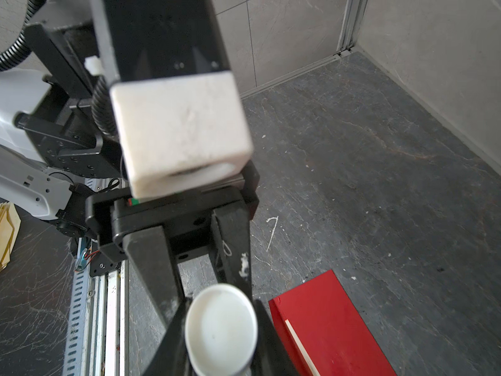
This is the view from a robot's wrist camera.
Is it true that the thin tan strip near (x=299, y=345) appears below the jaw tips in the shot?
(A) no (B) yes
B
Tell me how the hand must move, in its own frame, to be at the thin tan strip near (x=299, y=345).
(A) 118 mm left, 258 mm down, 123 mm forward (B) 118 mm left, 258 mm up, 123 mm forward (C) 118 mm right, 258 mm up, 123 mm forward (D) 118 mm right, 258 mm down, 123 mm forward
D
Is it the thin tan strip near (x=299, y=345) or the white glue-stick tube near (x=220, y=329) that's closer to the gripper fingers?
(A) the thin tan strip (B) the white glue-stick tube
B
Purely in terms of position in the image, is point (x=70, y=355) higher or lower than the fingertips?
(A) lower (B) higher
A
